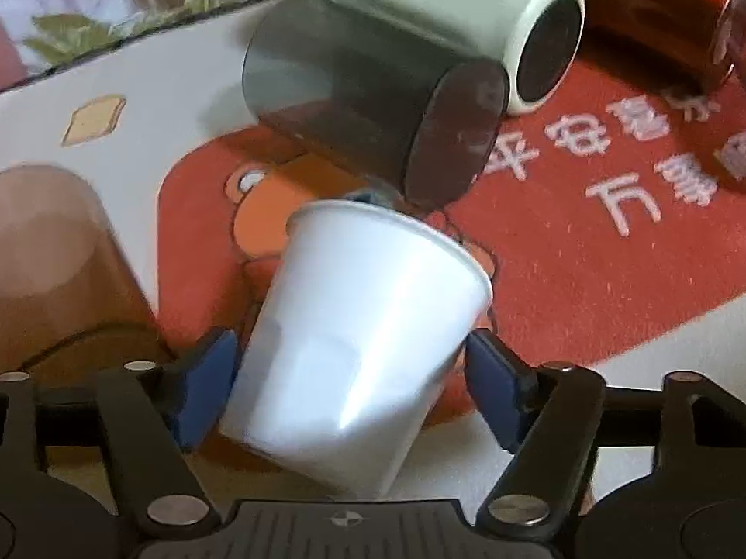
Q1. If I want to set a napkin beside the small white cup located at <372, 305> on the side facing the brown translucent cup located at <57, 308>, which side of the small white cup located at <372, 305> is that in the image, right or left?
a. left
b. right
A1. a

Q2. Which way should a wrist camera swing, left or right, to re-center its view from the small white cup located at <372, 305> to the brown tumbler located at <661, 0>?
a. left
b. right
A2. b

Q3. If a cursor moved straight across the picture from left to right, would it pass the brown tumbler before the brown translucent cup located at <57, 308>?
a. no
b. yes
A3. a

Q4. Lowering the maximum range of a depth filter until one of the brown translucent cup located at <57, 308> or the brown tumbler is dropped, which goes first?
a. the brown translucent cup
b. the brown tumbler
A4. b

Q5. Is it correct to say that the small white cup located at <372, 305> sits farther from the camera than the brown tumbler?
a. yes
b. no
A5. b

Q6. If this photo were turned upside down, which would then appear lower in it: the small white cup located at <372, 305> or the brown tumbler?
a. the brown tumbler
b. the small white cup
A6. a

